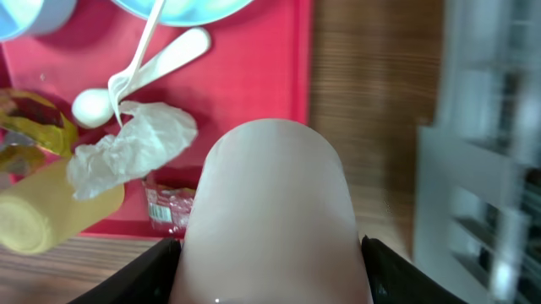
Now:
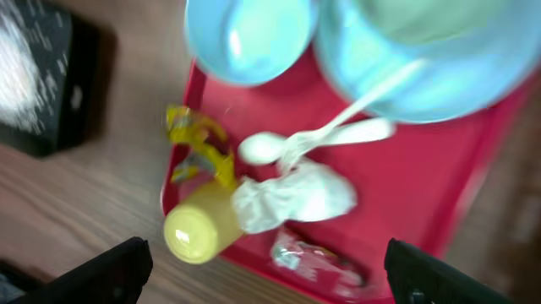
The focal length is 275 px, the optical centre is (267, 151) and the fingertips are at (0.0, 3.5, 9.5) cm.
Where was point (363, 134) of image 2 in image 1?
[182, 54]
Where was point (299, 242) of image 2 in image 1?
[162, 192]
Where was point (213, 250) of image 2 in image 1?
[46, 231]
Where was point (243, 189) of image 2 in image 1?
[76, 156]
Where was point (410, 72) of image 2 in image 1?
out of view
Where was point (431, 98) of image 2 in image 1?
out of view
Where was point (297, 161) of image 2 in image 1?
[121, 108]
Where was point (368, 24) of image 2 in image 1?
out of view
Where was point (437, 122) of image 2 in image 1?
[241, 8]
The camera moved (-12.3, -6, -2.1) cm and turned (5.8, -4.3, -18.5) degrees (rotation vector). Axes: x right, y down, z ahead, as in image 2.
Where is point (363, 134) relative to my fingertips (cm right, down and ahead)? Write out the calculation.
Match in image 1: (182, 54)
Lens distortion: small
With the camera's turn undone = (182, 54) rotated by (-5.8, 4.3, 18.5) degrees = (235, 68)
Shift in x = 235 - 363 = -128 px
Pixels from centre = 235 - 267 = -32 px
Depth = (focal length * move right - pixels from centre * move ahead) / shift = (275 * (-12.3) - (-32) * (-2.1)) / (-128) = (-3382.5 - 67.2) / (-128) = -3449.7 / (-128) = 27.0 cm
Right of the camera = (x - centre x) * depth / focal length = (363 - 267) * 27.0 / 275 = 9.4 cm
Down from the camera = (y - centre y) * depth / focal length = (134 - 151) * 27.0 / 275 = -1.7 cm
Offset = (right, down, depth) - fingertips = (9.4, -1.7, 27.0) - (0.0, 3.5, 9.5) = (9.4, -5.2, 17.5) cm
Would closing now pinch that exact spot? no
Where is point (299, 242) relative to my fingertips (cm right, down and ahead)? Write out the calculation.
Match in image 1: (162, 192)
Lens distortion: small
With the camera's turn undone = (162, 192) rotated by (-5.8, 4.3, 18.5) degrees = (172, 187)
Shift in x = 172 - 299 = -127 px
Pixels from centre = 172 - 267 = -95 px
Depth = (focal length * move right - pixels from centre * move ahead) / shift = (275 * (-12.3) - (-95) * (-2.1)) / (-127) = (-3382.5 - 199.5) / (-127) = -3582 / (-127) = 28.2 cm
Right of the camera = (x - centre x) * depth / focal length = (299 - 267) * 28.2 / 275 = 3.3 cm
Down from the camera = (y - centre y) * depth / focal length = (242 - 151) * 28.2 / 275 = 9.3 cm
Offset = (right, down, depth) - fingertips = (3.3, 9.3, 28.2) - (0.0, 3.5, 9.5) = (3.3, 5.8, 18.7) cm
Would closing now pinch that exact spot? no
